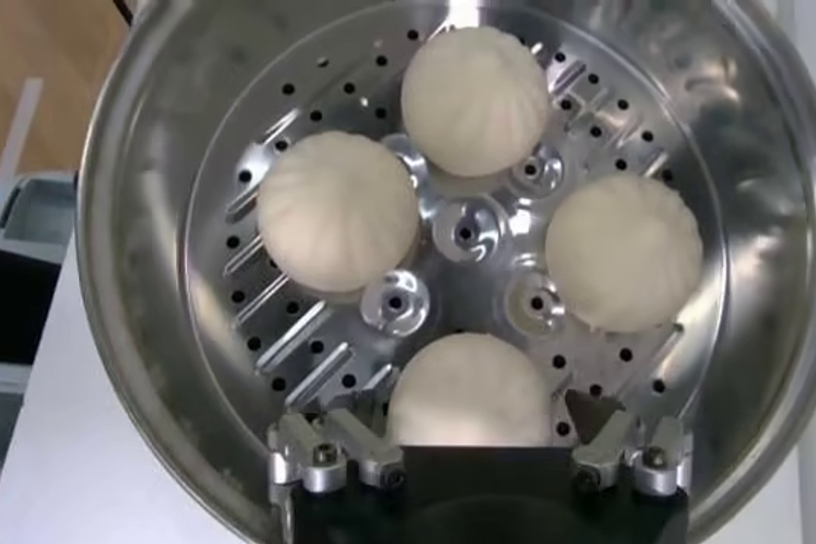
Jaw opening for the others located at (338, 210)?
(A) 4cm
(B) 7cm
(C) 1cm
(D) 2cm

(B) 7cm

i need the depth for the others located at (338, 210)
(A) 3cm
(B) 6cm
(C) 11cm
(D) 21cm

(D) 21cm

